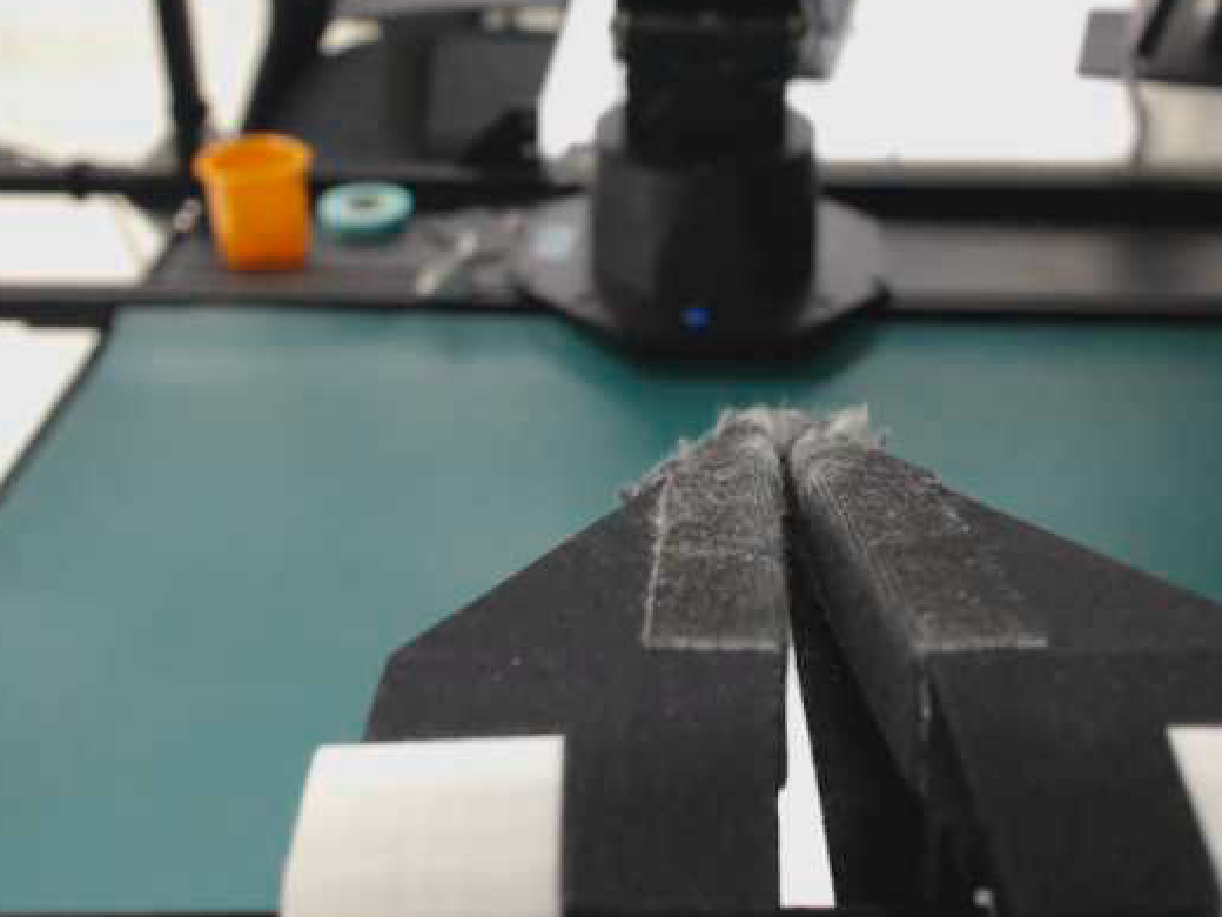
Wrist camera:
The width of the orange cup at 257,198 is 2 inches.
